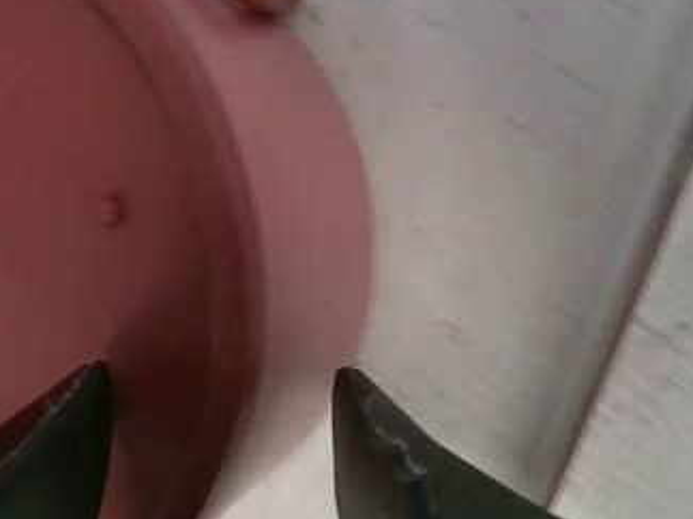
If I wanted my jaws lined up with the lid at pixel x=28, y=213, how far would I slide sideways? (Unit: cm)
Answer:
That's 3.5 centimeters to the left.
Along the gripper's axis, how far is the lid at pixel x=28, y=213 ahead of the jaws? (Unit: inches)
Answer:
It's 1.1 inches.
